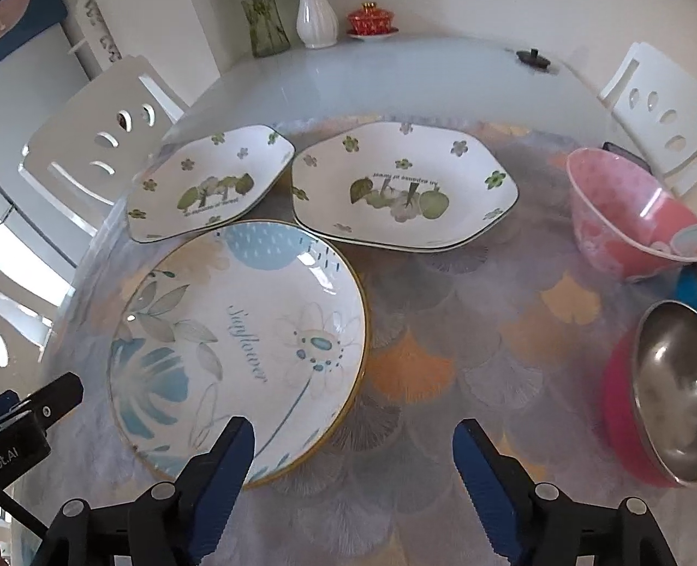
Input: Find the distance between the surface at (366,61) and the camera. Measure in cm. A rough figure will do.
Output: 53 cm.
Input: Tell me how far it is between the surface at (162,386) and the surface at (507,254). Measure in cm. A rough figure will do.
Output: 29 cm.
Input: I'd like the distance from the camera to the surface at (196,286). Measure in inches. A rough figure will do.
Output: 10 in.
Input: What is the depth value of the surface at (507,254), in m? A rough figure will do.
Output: 0.25 m.
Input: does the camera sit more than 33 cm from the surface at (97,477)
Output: Nope.
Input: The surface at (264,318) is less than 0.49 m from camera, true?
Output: Yep.
